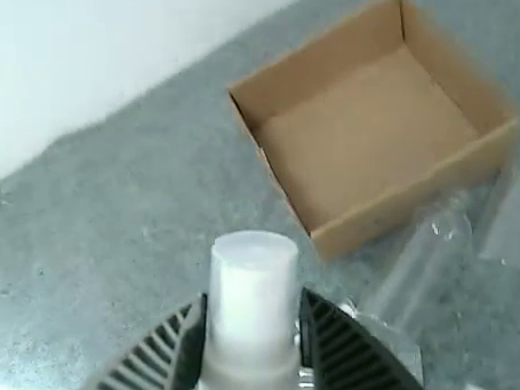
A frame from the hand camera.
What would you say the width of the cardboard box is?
0.177 m.

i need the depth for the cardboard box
0.440 m.

